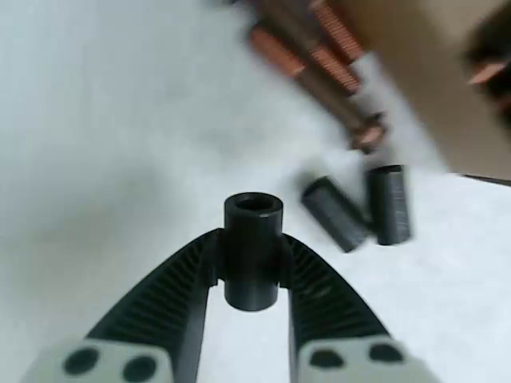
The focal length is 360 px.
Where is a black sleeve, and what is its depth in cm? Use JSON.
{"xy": [253, 219], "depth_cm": 11.4}
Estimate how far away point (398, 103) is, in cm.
16.5
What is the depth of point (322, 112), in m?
0.165
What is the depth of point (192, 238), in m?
0.175
